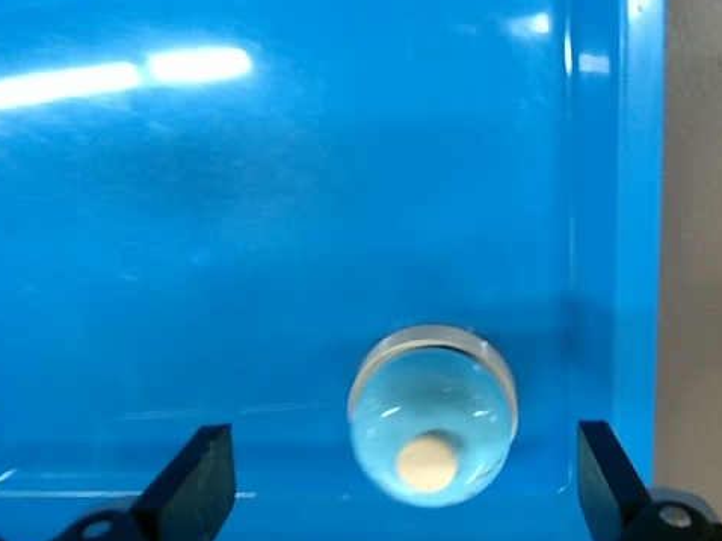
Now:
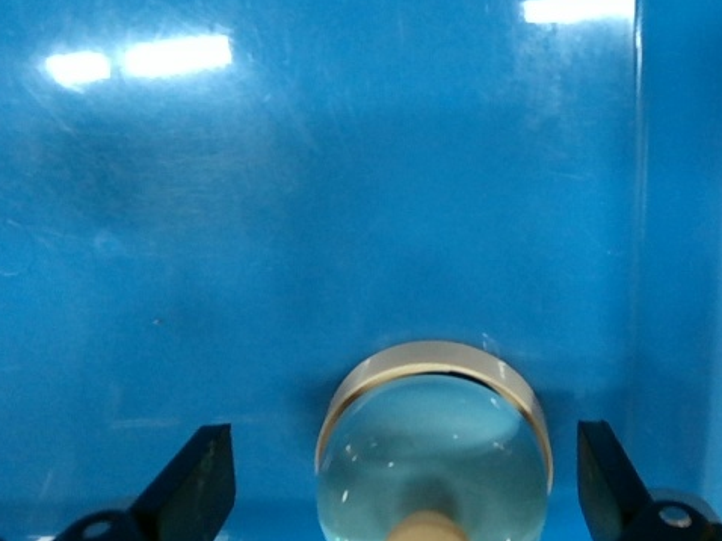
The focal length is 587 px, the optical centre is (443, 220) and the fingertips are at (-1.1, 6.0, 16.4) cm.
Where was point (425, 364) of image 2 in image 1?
[426, 340]
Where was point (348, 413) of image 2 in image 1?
[372, 375]
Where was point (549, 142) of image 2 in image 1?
[509, 151]
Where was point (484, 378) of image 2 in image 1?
[467, 349]
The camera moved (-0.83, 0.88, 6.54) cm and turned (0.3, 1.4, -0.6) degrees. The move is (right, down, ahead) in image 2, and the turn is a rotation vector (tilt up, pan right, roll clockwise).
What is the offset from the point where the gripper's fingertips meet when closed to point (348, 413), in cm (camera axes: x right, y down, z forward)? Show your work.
Same point in image 1: (372, 375)
Lens distortion: small
Corrected for the turn = (372, 375) rotated by (-0.3, -1.4, 0.6) degrees = (356, 378)
Parallax in y = 378 - 413 = -35 px
Pixels from centre = 378 - 220 = 158 px
Depth = (focal length * move down - pixels from centre * move ahead) / parallax = (587 * 0.88 - 158 * 6.54) / (-35) = (516.56 - 1033.32) / (-35) = -516.76 / (-35) = 14.8 cm
Right of the camera = (x - centre x) * depth / focal length = (348 - 443) * 14.8 / 587 = -2.4 cm
Down from the camera = (y - centre y) * depth / focal length = (413 - 220) * 14.8 / 587 = 4.9 cm
From the fingertips = (right, down, depth) - fingertips = (-2.4, 4.9, 14.8) - (-1.1, 6.0, 16.4) = (-1.3, -1.1, -1.6) cm
If I closed now, would that point be between the fingertips? maybe
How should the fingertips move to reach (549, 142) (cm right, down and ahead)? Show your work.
Same point in image 1: (509, 151)
Lens distortion: small
Corrected for the turn = (509, 151) rotated by (-0.3, -1.4, 0.6) degrees = (495, 155)
Parallax in x = 495 - 549 = -54 px
Pixels from centre = 495 - 443 = 52 px
Depth = (focal length * move right - pixels from centre * move ahead) / parallax = (587 * (-0.83) - 52 * 6.54) / (-54) = (-487.21 - 340.08) / (-54) = -827.29 / (-54) = 15.3 cm
Right of the camera = (x - centre x) * depth / focal length = (549 - 443) * 15.3 / 587 = 2.8 cm
Down from the camera = (y - centre y) * depth / focal length = (142 - 220) * 15.3 / 587 = -2.0 cm
From the fingertips = (right, down, depth) - fingertips = (2.8, -2.0, 15.3) - (-1.1, 6.0, 16.4) = (3.9, -8.0, -1.1) cm
If I closed now, would that point be between the fingertips? no
